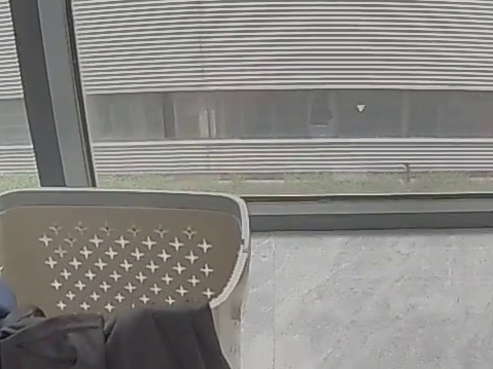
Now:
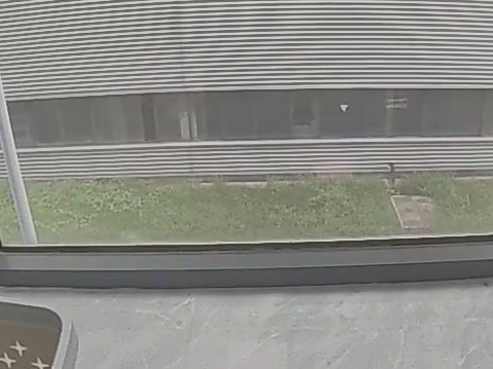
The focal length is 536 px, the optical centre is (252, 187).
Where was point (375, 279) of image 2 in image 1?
[422, 225]
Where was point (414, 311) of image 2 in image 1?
[456, 250]
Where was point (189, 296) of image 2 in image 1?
[267, 238]
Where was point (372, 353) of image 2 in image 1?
[425, 278]
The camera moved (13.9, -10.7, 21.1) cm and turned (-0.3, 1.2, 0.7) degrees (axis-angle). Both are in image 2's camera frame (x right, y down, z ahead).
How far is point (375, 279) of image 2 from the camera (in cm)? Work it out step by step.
Match in image 1: (422, 225)
Lens distortion: small
Without the rotation = (422, 225) rotated by (0.3, -1.2, -0.7) degrees = (410, 220)
Parallax in y = 220 - 279 = -59 px
Pixels from centre = 220 - 187 = 33 px
Depth = (focal length * move down - pixels from centre * move ahead) / parallax = (536 * (-10.7) - 33 * 21.1) / (-59) = (-5735.2 - 696.3) / (-59) = -6431.5 / (-59) = 109.0 cm
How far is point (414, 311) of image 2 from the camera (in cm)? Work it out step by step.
Match in image 1: (456, 250)
Lens distortion: too large to triangulate
Estimated depth ~ 101.1 cm
